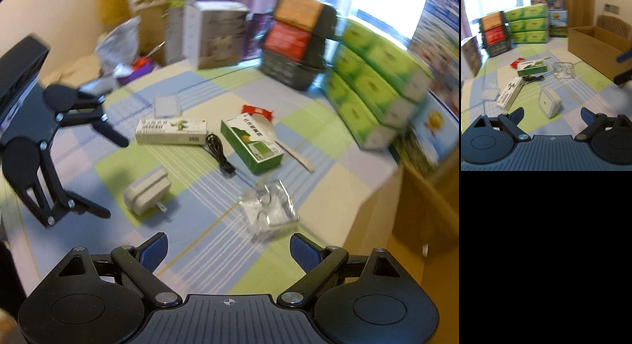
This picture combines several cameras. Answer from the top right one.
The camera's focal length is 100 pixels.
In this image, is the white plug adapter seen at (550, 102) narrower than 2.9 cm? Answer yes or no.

no

